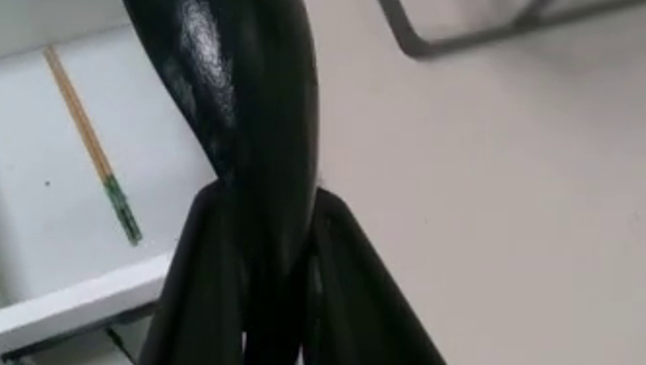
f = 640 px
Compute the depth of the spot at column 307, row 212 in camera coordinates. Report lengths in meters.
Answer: About 0.106 meters
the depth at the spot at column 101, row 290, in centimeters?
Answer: About 46.5 centimeters
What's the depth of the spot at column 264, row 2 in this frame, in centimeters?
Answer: About 10.2 centimeters
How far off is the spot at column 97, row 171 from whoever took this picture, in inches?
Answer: About 24.3 inches
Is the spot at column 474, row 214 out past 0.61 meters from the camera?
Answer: No
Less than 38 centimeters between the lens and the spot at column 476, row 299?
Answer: Yes
